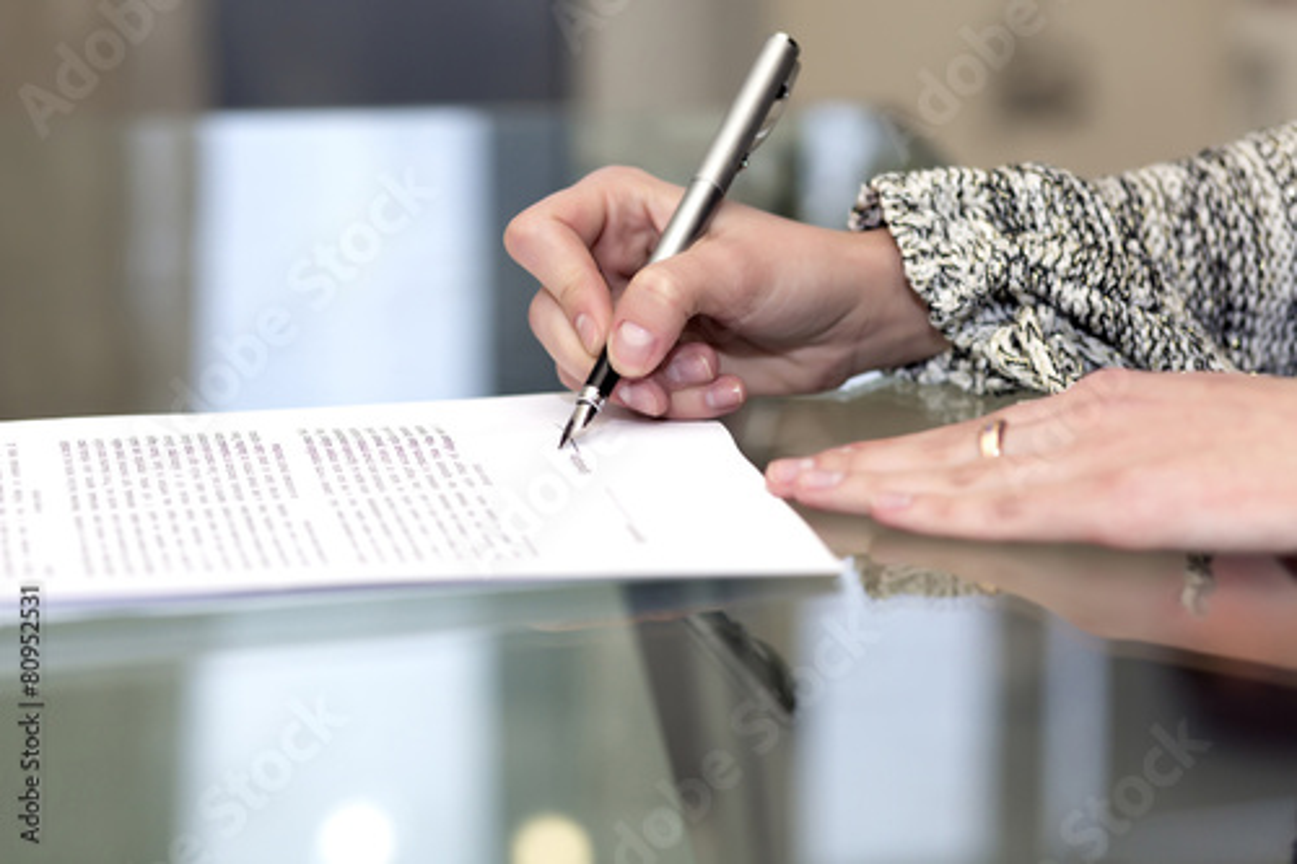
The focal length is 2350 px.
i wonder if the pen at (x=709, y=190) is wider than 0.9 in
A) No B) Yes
A
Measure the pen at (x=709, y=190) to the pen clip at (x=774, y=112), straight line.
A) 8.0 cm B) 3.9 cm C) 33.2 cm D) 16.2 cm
B
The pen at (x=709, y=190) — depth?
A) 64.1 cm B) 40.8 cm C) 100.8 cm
A
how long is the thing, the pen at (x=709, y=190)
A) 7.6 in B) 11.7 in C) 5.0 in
C
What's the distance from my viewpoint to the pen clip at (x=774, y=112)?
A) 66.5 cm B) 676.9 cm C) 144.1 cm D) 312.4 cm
A
